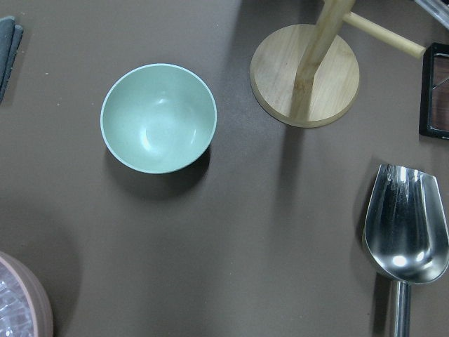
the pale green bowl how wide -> 133 mm
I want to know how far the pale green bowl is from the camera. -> 423 mm
